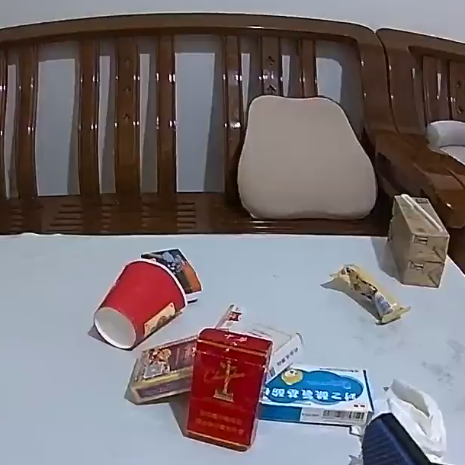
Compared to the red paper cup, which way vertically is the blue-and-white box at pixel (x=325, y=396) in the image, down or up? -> Down.
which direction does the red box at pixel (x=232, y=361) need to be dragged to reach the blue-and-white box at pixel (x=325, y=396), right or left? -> Right.
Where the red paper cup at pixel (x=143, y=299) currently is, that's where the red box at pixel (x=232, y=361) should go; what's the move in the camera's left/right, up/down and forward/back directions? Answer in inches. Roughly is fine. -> 3in to the left / 2in up / 5in forward.
